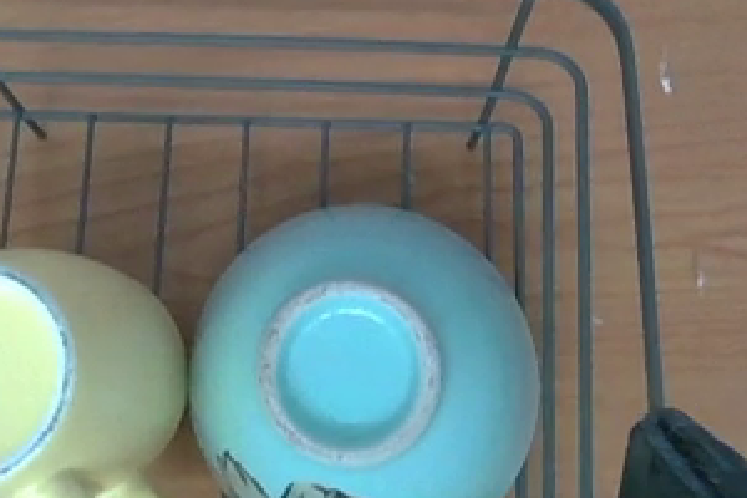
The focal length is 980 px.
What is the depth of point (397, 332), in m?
0.286
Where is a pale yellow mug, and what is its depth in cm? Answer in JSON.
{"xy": [65, 354], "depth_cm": 25.6}
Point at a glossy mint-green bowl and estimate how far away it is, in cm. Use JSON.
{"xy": [364, 374], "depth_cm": 28.5}
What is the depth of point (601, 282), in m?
0.367
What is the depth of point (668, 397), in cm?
35.2
